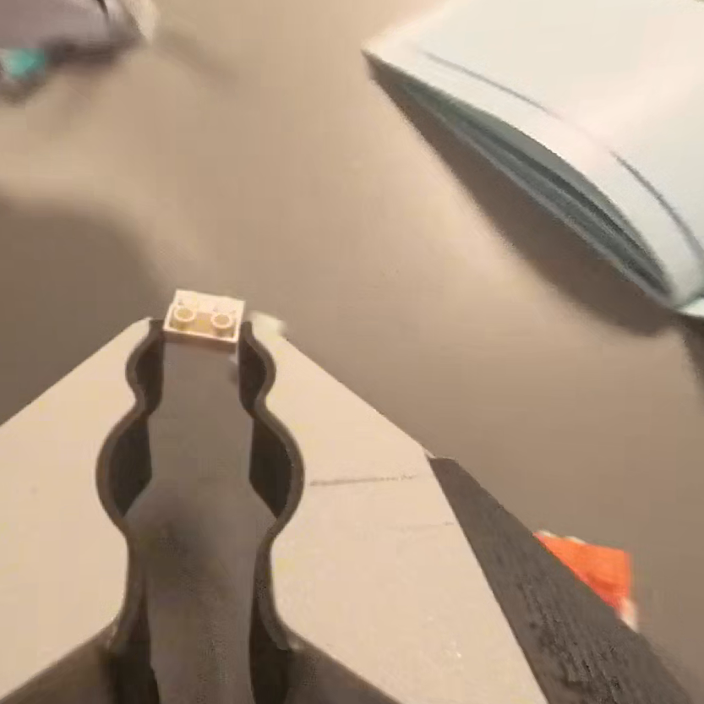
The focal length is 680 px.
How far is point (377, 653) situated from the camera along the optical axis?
70mm

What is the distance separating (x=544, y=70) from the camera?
20.6 centimetres

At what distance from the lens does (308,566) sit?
78 millimetres

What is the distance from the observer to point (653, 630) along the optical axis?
14.8cm

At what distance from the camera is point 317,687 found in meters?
0.068

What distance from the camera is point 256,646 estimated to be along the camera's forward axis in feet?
0.472

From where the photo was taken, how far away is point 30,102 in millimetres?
239

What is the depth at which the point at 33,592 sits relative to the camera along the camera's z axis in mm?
68
